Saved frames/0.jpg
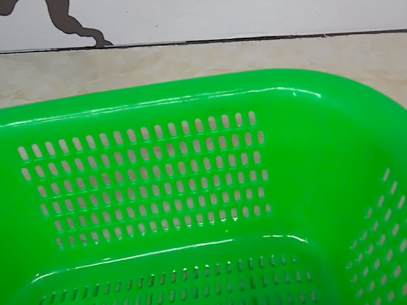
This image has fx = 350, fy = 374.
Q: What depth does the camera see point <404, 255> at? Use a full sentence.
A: In this image, the depth of point <404, 255> is roughly 13.0 centimetres.
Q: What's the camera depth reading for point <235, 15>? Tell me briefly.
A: Looking through the camera, point <235, 15> is about 44.8 centimetres away.
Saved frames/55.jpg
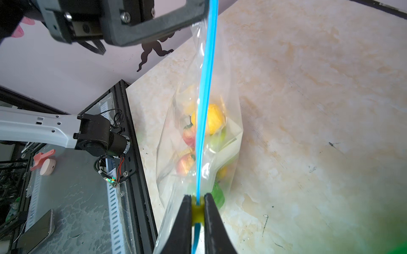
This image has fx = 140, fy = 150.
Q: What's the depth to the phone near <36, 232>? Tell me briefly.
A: The phone near <36, 232> is at a depth of 45.5 centimetres.
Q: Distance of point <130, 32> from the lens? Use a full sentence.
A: Relative to the camera, point <130, 32> sits at a depth of 11.5 centimetres.
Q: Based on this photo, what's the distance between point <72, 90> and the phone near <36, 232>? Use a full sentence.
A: Taking depth into account, point <72, 90> and the phone near <36, 232> are 47.1 centimetres apart.
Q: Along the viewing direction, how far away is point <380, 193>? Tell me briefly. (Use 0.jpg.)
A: Along the camera's viewing axis, point <380, 193> is 14.3 centimetres out.
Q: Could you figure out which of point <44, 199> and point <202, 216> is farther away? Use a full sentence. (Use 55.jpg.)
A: Of the two, point <44, 199> and point <202, 216>, the farther is point <44, 199>.
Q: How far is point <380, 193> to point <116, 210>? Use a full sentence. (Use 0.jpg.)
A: A string stretched from point <380, 193> to point <116, 210> would measure 14.8 centimetres.
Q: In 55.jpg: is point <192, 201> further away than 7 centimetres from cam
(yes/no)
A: yes
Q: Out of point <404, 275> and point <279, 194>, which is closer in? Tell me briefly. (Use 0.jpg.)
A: Depth-wise, of point <404, 275> and point <279, 194>, the nearer is point <404, 275>.
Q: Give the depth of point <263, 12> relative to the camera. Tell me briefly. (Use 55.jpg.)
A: Along the camera's viewing axis, point <263, 12> is 47.0 centimetres out.
